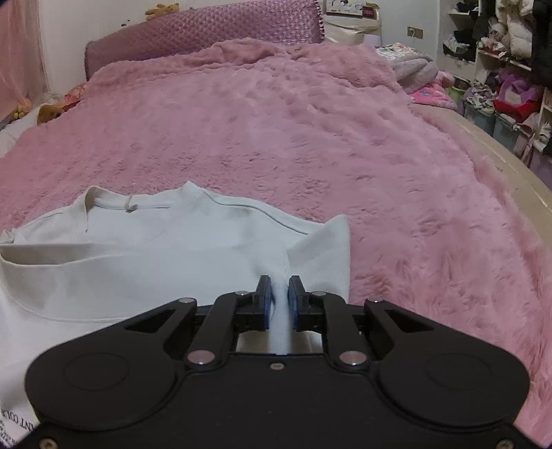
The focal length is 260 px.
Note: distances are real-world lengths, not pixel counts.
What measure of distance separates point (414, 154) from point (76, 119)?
3.783 feet

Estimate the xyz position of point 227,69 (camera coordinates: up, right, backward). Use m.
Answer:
(0.771, -0.237, -1.092)

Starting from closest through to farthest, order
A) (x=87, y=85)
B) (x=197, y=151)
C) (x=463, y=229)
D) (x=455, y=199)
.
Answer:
(x=463, y=229), (x=455, y=199), (x=197, y=151), (x=87, y=85)

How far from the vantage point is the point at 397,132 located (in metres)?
0.382

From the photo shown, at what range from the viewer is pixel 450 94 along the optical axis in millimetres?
1564

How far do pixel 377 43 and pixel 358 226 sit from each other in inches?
52.77

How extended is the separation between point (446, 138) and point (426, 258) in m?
0.366

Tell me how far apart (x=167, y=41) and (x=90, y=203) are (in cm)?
184.9

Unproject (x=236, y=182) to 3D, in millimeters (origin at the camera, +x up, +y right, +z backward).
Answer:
(52, -47, -304)

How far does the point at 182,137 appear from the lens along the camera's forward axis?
1.417 ft

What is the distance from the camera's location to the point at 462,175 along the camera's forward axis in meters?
0.275

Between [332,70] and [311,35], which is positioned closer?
[332,70]

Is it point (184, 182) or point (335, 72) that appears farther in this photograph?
point (335, 72)

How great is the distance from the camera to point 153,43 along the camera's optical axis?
1419mm

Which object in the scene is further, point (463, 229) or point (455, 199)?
point (455, 199)

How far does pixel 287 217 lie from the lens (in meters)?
0.238

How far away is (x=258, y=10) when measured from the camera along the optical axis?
1.351 metres

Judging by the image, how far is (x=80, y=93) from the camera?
1249mm

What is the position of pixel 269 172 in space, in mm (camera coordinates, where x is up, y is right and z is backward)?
(67, -7, -316)

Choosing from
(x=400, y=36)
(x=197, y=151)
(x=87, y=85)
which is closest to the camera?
(x=197, y=151)

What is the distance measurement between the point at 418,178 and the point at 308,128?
0.218 m

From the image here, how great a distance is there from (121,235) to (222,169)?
158 mm

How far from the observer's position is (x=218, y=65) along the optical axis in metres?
1.193
